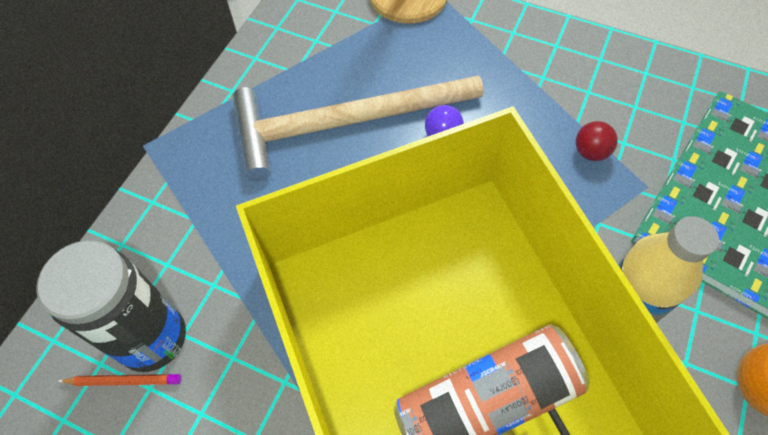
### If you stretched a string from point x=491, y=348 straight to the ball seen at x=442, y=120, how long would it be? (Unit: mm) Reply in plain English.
Looks like 240 mm.

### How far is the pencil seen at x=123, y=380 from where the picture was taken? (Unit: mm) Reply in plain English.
That's 543 mm.

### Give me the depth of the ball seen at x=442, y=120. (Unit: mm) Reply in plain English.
Around 634 mm.

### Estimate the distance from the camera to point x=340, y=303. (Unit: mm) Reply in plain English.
The depth is 580 mm.

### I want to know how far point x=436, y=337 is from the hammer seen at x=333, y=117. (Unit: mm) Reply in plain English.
That's roughly 264 mm.

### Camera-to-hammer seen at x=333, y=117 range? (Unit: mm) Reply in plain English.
661 mm from the camera.

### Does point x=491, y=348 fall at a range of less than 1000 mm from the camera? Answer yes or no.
yes

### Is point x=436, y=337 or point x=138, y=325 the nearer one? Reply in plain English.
It's point x=138, y=325.

